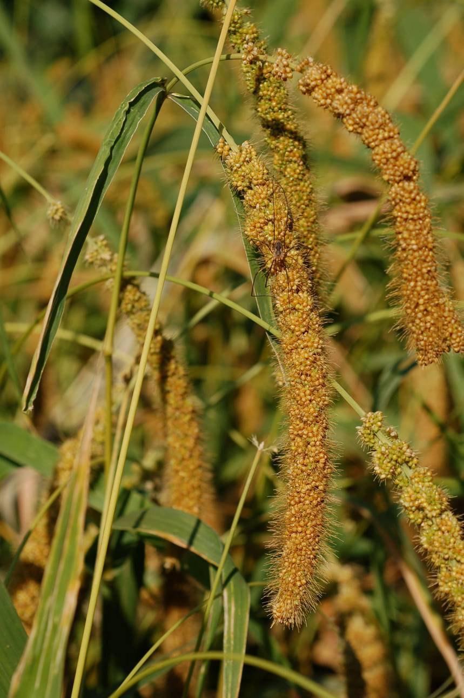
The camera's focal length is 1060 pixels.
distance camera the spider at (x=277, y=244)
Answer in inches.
Roughly 14.8 in.
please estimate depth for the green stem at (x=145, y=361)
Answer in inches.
Roughly 14.7 in.
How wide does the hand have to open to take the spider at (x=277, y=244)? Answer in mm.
Roughly 13 mm.
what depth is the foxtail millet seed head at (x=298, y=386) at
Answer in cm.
Roughly 37.7 cm.
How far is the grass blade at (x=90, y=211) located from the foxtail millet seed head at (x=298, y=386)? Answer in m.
Roughly 0.099 m.
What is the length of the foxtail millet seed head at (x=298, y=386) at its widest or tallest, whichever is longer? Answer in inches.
Roughly 6.7 in.
